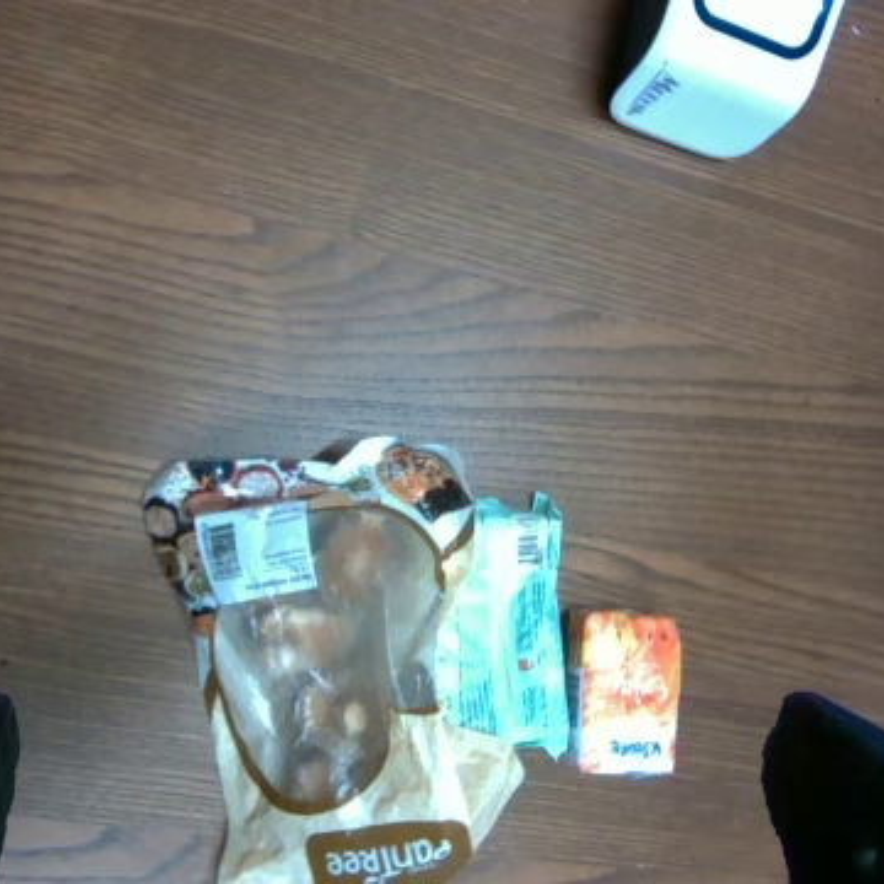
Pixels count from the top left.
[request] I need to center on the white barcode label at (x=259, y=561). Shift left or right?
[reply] Left
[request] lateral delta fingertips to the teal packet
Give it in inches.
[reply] 2 inches right
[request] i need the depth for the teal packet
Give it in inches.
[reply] 15 inches
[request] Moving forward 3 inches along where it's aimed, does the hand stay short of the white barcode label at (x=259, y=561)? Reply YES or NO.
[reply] YES
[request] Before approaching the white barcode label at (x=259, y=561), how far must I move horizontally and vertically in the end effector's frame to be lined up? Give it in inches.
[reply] 2 inches left, then 5 inches down
